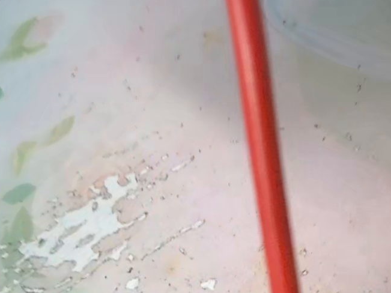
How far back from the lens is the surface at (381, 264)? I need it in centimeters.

17.7 centimeters

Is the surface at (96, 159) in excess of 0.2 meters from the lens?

yes

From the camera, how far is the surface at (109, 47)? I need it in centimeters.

38.0 centimeters

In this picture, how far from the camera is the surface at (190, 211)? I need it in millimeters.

246 millimeters

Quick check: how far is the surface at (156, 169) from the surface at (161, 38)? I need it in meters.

0.122 meters

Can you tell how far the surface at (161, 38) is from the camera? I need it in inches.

14.0 inches

